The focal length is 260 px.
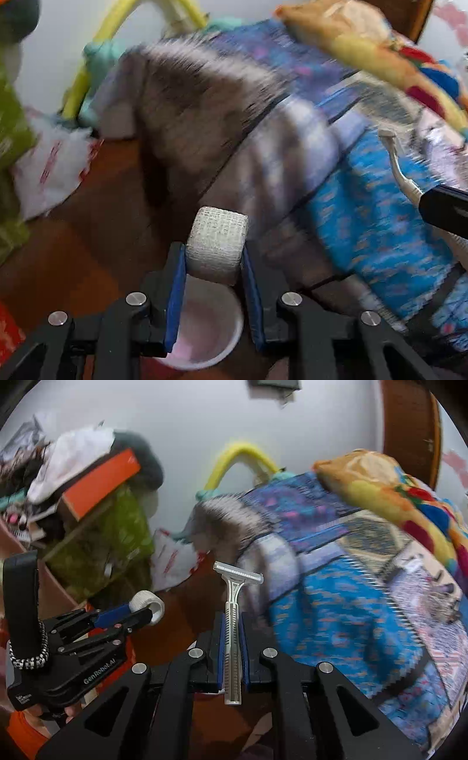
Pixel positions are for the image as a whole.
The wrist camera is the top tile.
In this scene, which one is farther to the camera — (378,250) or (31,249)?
(31,249)

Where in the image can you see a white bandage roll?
[217, 246]

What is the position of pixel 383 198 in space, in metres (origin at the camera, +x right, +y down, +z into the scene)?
(0.195, 0.011, 0.301)

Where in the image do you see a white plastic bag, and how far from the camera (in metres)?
[52, 165], 0.617 metres

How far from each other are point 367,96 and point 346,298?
37.0 cm

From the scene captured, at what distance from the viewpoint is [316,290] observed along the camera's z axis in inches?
14.56

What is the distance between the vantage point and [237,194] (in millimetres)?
343

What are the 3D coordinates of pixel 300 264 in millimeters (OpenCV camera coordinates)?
(98, 109, 364)

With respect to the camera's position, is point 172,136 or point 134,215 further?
point 134,215

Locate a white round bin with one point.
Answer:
(214, 344)

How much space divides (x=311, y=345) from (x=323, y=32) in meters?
0.750

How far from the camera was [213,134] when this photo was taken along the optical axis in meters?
0.353

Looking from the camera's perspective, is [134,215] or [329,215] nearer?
[329,215]

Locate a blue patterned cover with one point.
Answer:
[363, 207]

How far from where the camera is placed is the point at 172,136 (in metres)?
0.407

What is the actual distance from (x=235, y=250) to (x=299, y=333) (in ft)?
0.179

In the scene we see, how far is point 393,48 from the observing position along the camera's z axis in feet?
1.951

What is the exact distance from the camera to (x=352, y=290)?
31.1 cm

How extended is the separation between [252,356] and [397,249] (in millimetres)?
439

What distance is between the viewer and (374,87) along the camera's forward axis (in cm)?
48.1

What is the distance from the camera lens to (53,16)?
22.25 inches
